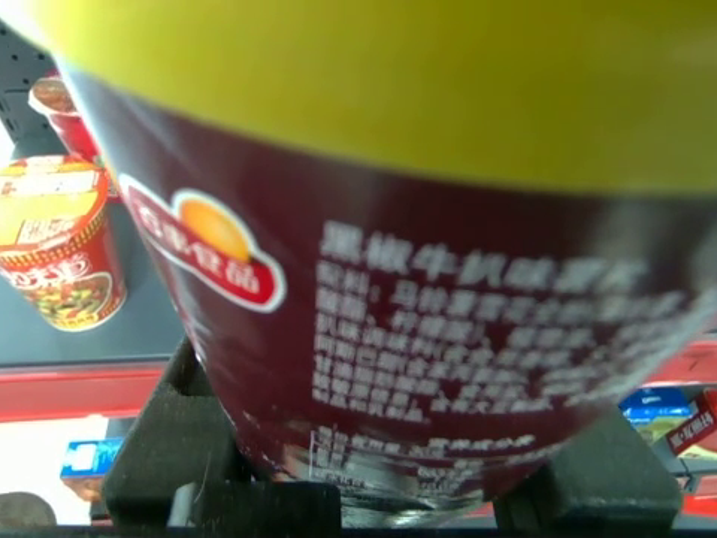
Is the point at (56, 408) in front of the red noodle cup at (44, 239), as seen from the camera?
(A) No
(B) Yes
A
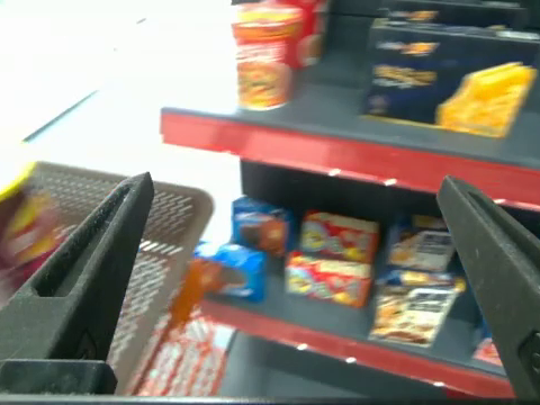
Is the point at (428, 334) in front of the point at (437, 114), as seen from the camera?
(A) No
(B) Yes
A
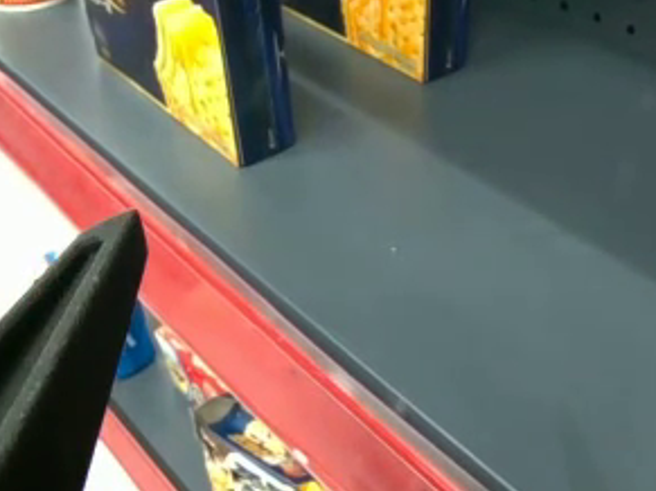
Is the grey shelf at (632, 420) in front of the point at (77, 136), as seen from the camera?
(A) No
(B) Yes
B
